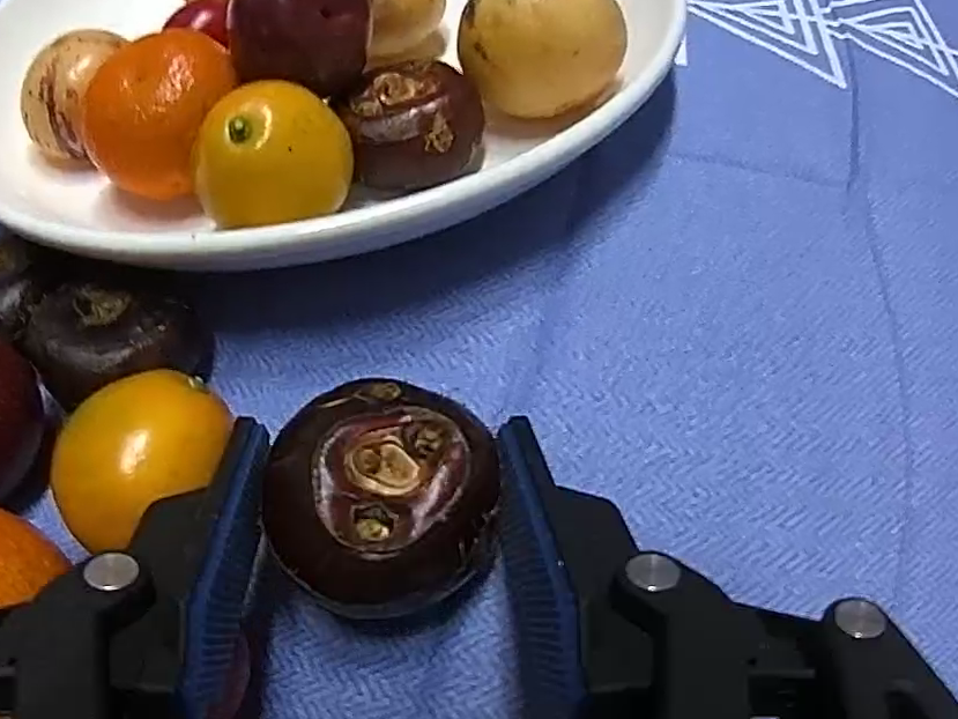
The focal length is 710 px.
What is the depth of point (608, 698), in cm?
6.0
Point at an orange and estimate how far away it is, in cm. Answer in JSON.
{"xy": [148, 98], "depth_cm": 16.6}
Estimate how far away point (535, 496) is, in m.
0.09
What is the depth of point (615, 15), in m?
0.17
